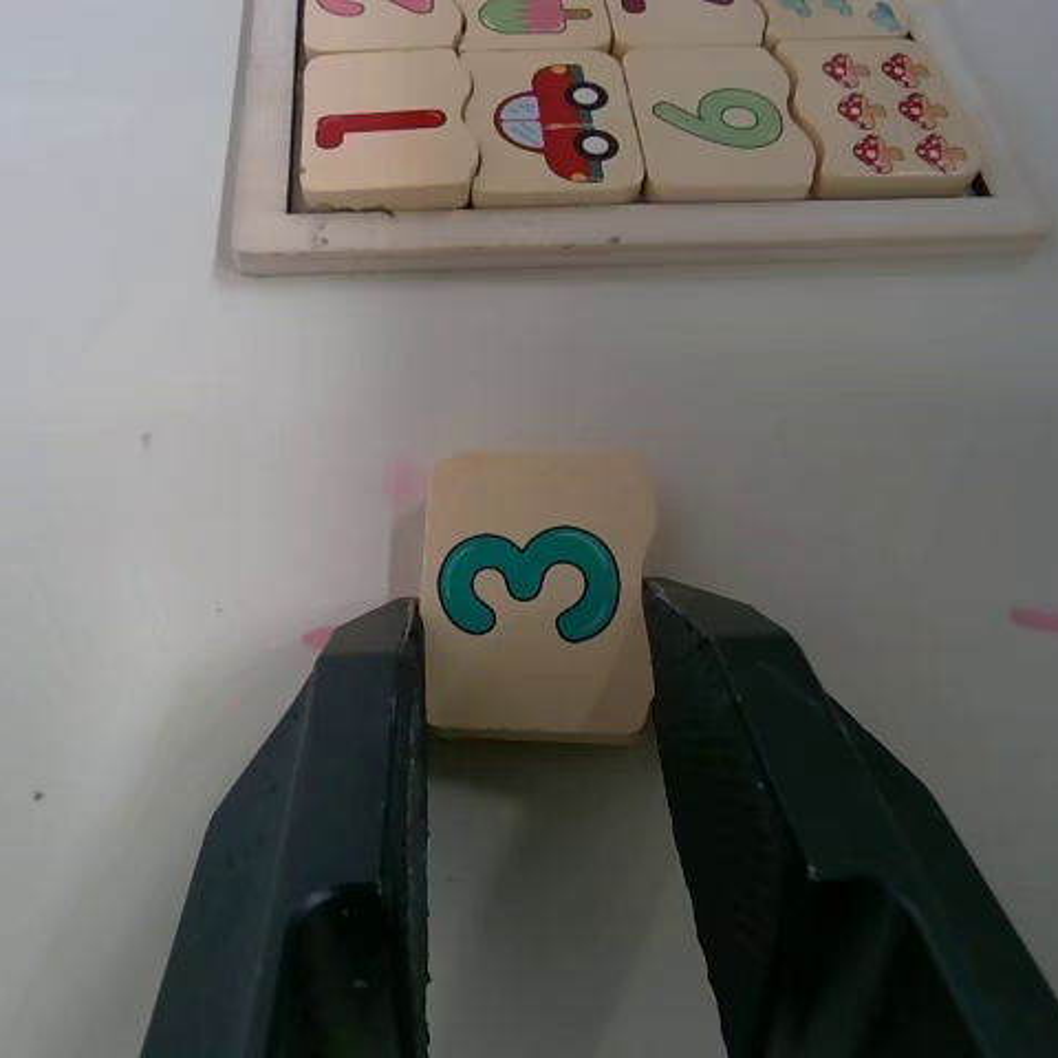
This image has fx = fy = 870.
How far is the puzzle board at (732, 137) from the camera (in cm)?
15.3
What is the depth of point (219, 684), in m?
0.106
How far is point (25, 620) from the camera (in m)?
0.110
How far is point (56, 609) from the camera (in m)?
0.111
